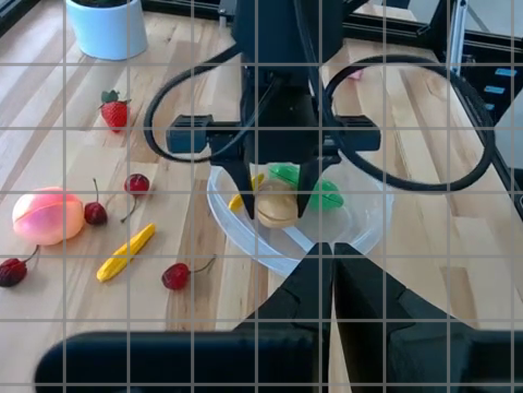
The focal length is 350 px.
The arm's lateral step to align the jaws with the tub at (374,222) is 0.067 m right.
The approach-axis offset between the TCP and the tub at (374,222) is 0.273 m.
